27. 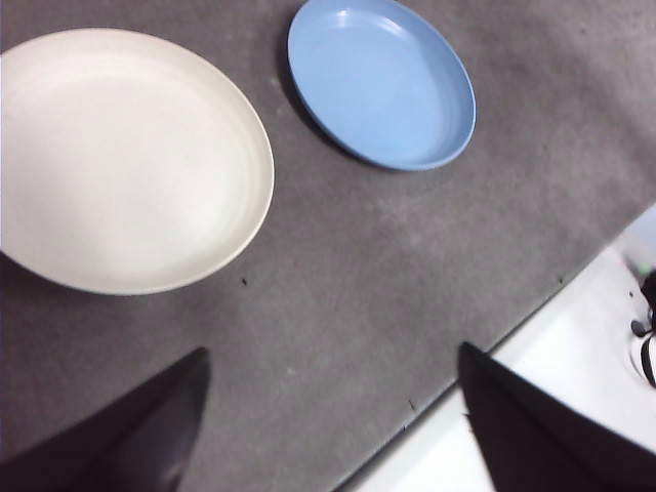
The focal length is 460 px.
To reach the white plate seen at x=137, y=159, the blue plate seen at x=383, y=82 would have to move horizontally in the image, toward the left.
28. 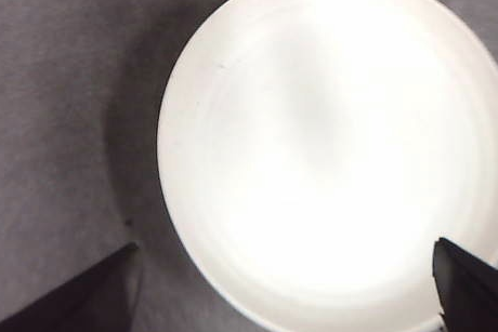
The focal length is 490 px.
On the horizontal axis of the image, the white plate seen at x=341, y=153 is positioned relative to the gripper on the right.
